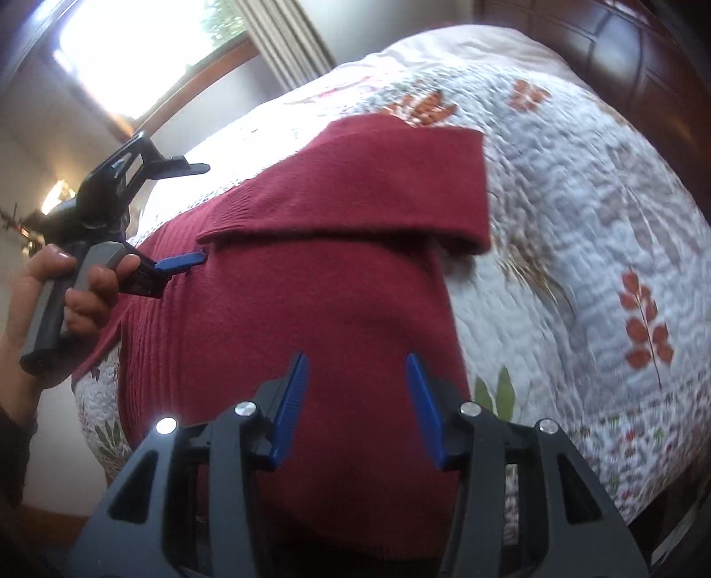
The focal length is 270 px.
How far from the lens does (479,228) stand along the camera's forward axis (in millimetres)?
222

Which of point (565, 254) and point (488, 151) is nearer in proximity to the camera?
point (565, 254)

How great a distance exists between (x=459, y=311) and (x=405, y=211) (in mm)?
103

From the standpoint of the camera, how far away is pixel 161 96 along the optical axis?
52.18 inches

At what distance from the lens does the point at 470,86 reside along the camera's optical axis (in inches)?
11.85

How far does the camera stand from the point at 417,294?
207 mm

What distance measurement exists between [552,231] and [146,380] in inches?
19.72

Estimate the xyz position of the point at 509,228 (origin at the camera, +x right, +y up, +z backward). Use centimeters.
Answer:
(17.7, 7.3, -27.6)

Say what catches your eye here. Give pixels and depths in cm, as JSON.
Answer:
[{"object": "quilted floral bed", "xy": [578, 214], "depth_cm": 21.9}, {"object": "dark red knit sweater", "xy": [320, 311], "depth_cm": 21.0}]

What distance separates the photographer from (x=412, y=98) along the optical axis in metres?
0.335

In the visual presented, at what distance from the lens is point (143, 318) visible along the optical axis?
0.963 ft

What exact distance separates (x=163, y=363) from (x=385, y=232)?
0.268 meters

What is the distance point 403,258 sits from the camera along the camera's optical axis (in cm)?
22.0

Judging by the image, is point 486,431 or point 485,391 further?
point 485,391

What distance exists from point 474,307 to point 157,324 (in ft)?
1.159

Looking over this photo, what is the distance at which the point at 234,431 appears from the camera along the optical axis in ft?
0.212

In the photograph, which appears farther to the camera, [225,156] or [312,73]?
[312,73]

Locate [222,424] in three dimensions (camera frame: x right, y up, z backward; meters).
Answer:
(-0.040, -0.040, -0.067)
